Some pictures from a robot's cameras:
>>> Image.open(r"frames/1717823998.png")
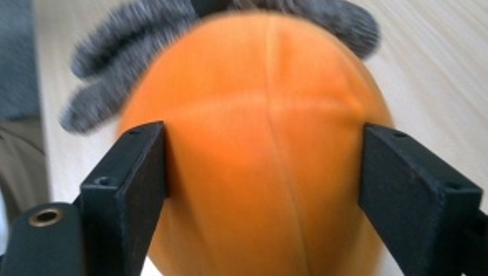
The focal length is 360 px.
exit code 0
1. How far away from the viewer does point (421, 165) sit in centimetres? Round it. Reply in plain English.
8 cm, roughly.
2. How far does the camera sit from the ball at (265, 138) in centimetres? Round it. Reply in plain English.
9 cm or so.
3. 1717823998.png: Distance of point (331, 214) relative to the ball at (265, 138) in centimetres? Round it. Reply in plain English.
The distance is about 3 cm.
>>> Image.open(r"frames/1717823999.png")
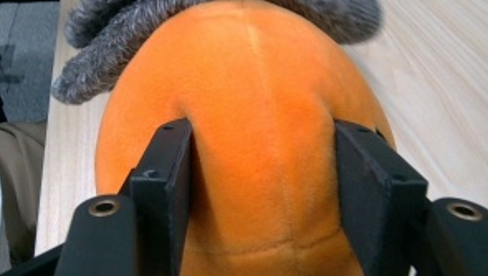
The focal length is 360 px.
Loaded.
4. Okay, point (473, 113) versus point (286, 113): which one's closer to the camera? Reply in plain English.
It's point (286, 113).
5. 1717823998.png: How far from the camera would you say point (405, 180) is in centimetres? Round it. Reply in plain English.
Maybe 8 cm.
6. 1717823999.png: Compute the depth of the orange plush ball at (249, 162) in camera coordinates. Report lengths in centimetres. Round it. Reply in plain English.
I'd say 8 cm.
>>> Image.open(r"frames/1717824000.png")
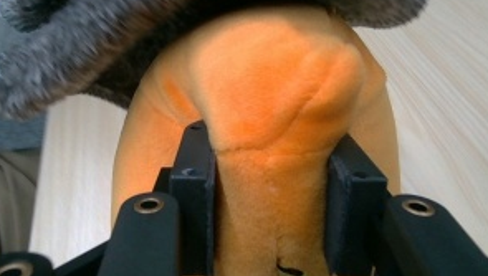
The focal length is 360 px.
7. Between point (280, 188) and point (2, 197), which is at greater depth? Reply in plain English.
Farther: point (2, 197)
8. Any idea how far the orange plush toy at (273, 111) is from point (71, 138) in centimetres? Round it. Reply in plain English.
roughly 21 cm
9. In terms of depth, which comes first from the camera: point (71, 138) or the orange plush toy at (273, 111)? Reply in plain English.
Looks like the orange plush toy at (273, 111).
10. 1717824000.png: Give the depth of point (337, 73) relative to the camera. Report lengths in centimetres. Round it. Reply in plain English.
8 cm.
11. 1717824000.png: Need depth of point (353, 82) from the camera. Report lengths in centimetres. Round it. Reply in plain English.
8 cm or so.
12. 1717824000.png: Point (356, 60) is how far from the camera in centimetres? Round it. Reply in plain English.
Roughly 8 cm from the viewpoint.
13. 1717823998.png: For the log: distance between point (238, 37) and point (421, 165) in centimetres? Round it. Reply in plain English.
It's about 5 cm.
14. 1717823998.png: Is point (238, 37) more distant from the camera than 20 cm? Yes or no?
No
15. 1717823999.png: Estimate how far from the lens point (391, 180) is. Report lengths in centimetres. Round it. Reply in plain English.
It's 7 cm away.
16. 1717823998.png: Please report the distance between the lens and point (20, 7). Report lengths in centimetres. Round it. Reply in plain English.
129 cm or so.
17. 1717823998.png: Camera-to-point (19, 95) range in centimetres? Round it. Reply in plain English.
About 108 cm from the camera.
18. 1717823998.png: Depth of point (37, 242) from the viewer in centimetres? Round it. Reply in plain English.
It's roughly 6 cm from the lens.
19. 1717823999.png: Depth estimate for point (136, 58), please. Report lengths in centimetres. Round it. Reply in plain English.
It's about 11 cm away.
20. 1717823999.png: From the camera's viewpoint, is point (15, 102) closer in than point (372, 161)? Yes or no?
No
